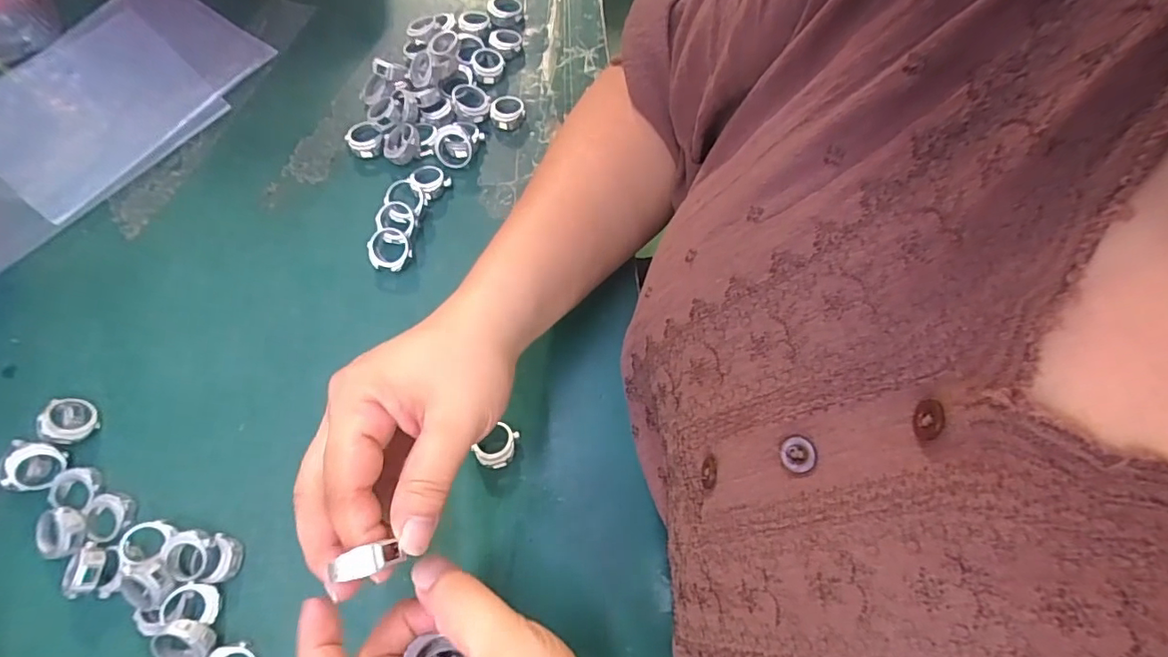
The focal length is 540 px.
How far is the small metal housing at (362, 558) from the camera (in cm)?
20.2
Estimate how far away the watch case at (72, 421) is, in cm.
32.6
